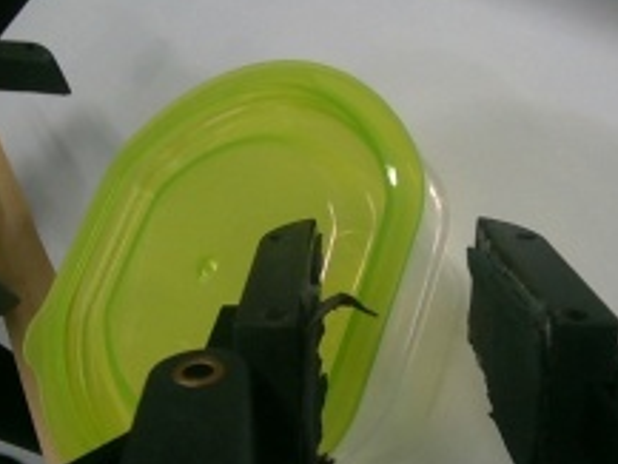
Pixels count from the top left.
farther from camera: the spot at pixel (x=602, y=360) or the spot at pixel (x=109, y=123)? Answer in a sentence. -> I'd go with the spot at pixel (x=109, y=123).
quick q: the spot at pixel (x=72, y=189) under 400 millimetres from the cam? -> yes
Is the spot at pixel (x=573, y=300) less than 200 millimetres away from where the picture was taken? -> yes
Depth of the spot at pixel (x=309, y=46) from the viewer? Tell me briefly. -> About 247 millimetres from the camera.
is the camera less than 300 millimetres away from the spot at pixel (x=52, y=15) -> no
what is distance of the spot at pixel (x=437, y=414) to the camera
Tell me briefly. -> 160 millimetres, roughly.
Estimate the real-world distance between the spot at pixel (x=309, y=46) and the spot at pixel (x=52, y=15). Tell me briefly. -> Estimated: 235 millimetres.
